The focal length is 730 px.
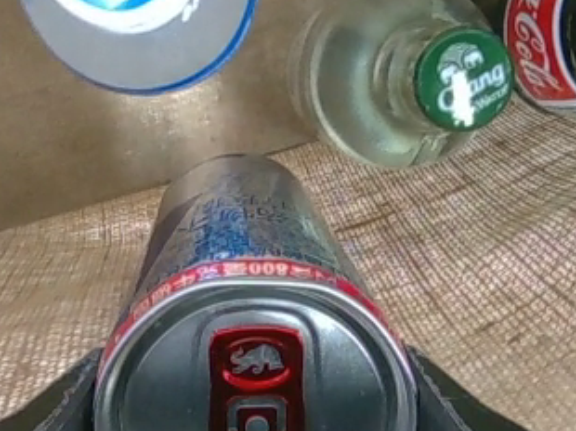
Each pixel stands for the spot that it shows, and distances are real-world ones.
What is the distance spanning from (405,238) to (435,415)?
0.551ft

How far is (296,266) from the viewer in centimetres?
11.5

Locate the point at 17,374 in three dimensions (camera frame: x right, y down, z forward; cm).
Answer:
(-6.4, 3.7, 16.7)

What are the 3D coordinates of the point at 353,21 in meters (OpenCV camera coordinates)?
(0.021, -0.061, 0.236)

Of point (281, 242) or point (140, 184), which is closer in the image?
point (281, 242)

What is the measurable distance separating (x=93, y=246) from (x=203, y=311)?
207 millimetres

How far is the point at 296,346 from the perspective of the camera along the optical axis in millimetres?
110

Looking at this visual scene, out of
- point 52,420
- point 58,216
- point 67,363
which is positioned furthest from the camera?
point 58,216

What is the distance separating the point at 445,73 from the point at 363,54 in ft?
0.143

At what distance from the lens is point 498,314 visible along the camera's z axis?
0.217 meters

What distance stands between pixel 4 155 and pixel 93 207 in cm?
4.7

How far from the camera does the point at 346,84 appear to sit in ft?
0.767

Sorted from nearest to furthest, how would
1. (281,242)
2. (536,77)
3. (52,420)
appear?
(52,420), (281,242), (536,77)

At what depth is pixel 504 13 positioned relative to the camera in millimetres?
247

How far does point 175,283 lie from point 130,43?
8.6 cm

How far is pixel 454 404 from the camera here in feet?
0.347

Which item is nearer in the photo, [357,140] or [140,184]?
[357,140]

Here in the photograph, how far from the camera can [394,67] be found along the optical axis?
209 mm

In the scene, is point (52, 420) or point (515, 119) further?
point (515, 119)

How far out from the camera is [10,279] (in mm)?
258

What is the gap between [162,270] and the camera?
0.405 ft

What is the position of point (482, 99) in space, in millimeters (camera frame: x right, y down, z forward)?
(50, -30, 192)
